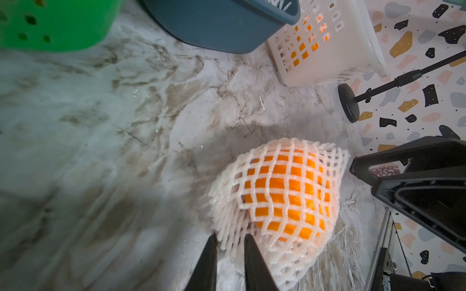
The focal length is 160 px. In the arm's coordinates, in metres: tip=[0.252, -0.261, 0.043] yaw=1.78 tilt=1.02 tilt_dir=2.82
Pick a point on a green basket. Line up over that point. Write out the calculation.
Green basket: at (52, 25)
Spot straight below the gripper: (204, 238)
Error right in the image ~ -0.095 m
Error up in the image ~ 0.083 m
Image right, in the arm's axes = (cos(yaw), sin(yaw)) = (cos(1.78), sin(1.78)) = (-0.208, 0.978)
Image up, in the arm's axes = (-sin(yaw), cos(yaw)) = (-0.978, -0.208)
Move = error right * image right + error up * image up = -0.095 * (-0.208, 0.978) + 0.083 * (-0.978, -0.208) = (-0.061, -0.110) m
Goal = tip + move = (0.252, -0.261) + (-0.061, -0.110) = (0.191, -0.371) m
Length of the move = sqrt((-0.061)**2 + (-0.110)**2) = 0.126 m
Already lined up (within 0.02 m)? 0.126 >= 0.02, so no
